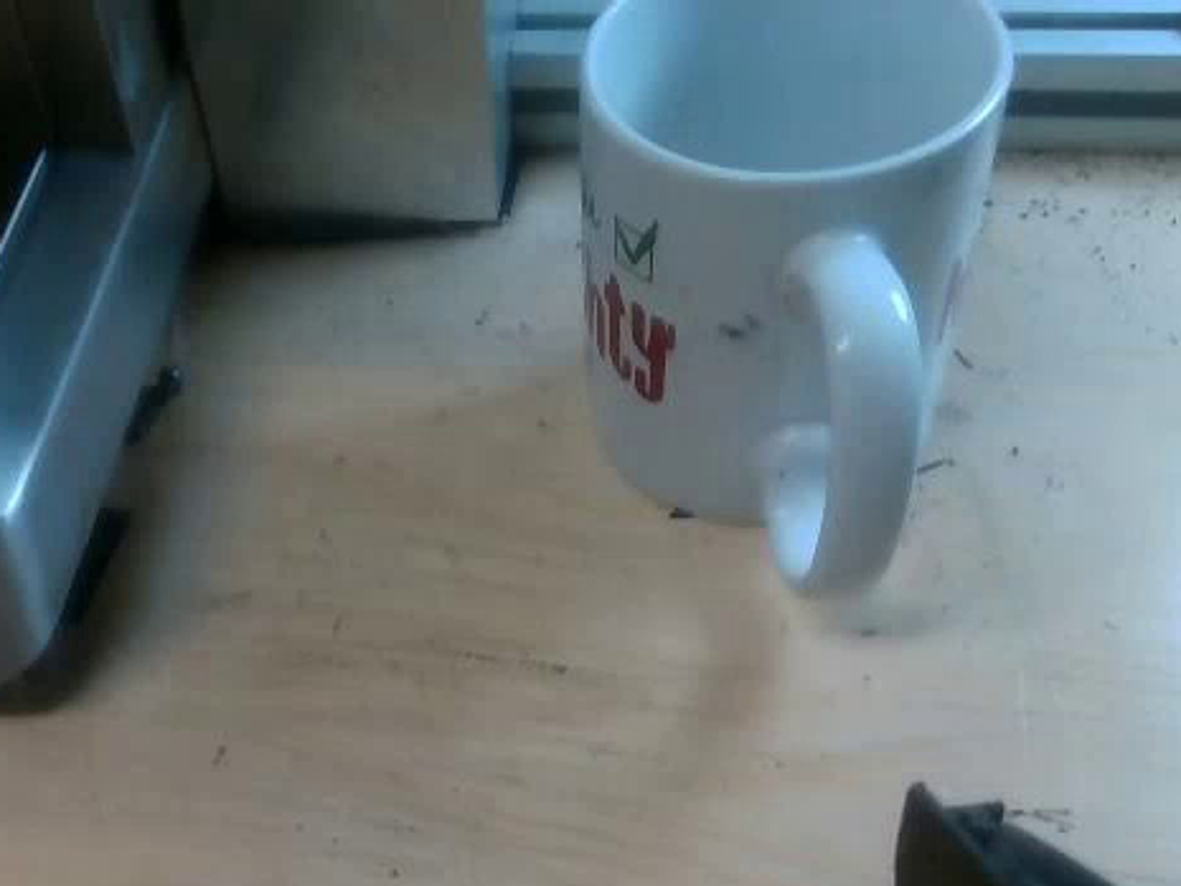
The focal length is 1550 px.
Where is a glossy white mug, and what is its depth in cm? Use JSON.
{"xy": [758, 280], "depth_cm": 29.7}
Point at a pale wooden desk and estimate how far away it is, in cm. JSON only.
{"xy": [402, 737], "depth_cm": 33.3}
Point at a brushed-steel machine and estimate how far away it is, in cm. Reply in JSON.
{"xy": [19, 430], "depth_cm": 32.7}
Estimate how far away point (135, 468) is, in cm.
39.3
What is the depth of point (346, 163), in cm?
41.9
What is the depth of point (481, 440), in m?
0.384
